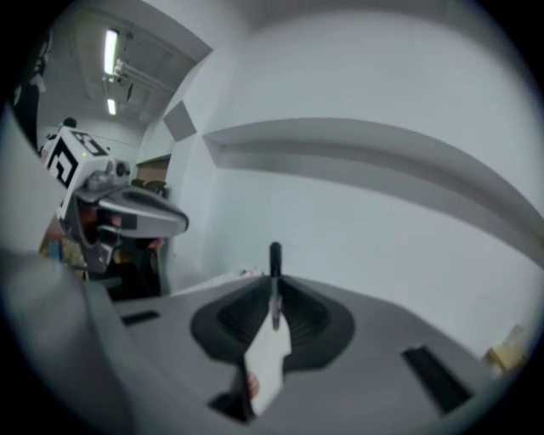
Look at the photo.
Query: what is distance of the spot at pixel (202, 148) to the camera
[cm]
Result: 61.3
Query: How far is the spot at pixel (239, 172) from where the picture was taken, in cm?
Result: 64.7
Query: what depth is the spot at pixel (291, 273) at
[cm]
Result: 51.4
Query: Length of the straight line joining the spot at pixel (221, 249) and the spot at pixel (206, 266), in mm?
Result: 237
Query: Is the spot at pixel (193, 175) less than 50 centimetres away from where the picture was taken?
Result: No
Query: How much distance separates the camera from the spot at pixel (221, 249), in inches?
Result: 28.1
